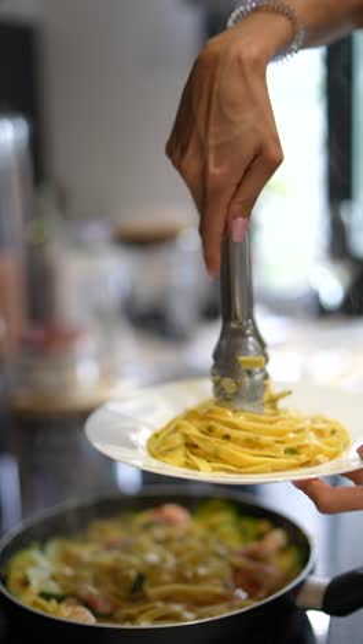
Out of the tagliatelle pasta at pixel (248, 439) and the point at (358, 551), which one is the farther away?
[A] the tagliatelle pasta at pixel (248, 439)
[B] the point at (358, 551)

B

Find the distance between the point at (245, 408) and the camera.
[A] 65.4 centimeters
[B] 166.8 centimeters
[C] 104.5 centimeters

C

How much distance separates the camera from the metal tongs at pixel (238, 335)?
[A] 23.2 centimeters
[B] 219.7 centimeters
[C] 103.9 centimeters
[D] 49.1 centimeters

C

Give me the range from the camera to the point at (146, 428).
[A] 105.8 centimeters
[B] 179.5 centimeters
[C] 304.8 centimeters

A

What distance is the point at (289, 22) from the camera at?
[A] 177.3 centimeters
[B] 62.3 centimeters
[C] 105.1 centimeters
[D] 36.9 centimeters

C

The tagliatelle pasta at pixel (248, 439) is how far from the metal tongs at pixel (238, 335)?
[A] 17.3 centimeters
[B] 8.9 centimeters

B

